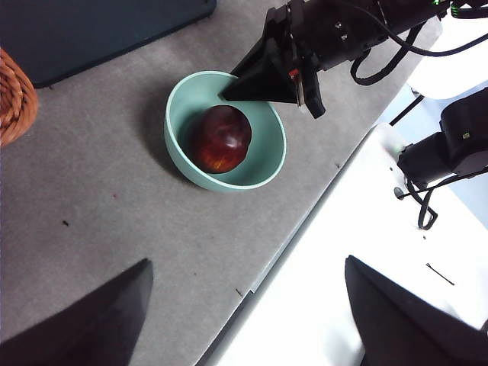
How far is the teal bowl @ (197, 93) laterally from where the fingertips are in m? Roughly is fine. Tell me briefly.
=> 0.05 meters to the left, more or less.
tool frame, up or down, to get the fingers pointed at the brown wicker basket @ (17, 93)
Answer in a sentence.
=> Go up.
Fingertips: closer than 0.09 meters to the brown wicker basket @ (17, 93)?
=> no
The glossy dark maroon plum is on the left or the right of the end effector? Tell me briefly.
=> Left.
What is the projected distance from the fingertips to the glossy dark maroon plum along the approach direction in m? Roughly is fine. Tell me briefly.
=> Estimated 0.20 meters.
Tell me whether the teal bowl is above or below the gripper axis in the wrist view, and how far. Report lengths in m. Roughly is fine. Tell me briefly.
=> 0.04 meters up.
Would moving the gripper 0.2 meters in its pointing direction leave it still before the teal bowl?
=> yes
